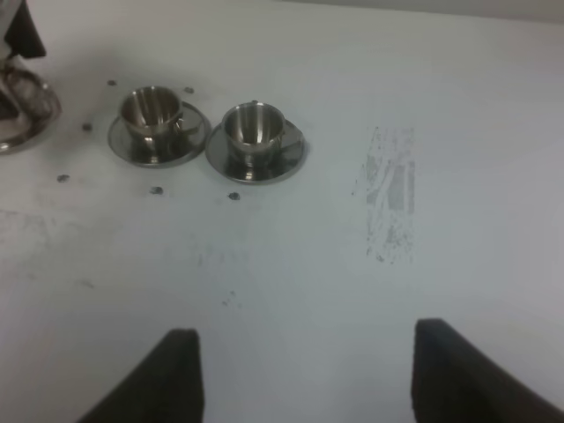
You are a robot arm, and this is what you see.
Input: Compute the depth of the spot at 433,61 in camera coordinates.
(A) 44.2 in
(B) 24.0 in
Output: B
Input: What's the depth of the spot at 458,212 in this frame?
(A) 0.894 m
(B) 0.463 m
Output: B
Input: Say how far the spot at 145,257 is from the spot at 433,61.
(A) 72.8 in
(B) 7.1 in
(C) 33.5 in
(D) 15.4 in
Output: D
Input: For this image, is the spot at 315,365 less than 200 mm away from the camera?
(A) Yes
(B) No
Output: B
